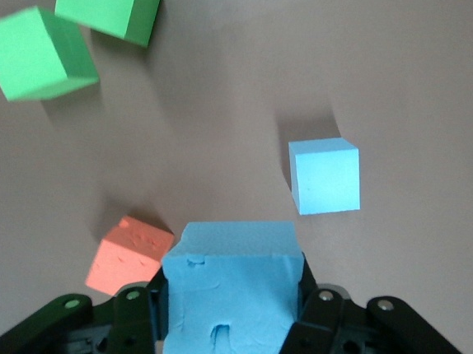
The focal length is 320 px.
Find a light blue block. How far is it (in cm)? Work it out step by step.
Location: (234, 273)
Endpoints: (169, 288), (297, 288)
Size in pixels = 297 - 169 = 128 px
Real size ≈ 5.0 cm
Distance from the camera = focal length · real size / size in pixels = 320 · 5.0 / 128 = 12.5 cm
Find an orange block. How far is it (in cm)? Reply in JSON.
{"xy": [129, 254], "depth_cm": 32.1}
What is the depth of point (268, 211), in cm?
37.7
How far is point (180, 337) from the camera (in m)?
0.124
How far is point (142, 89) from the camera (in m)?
0.340
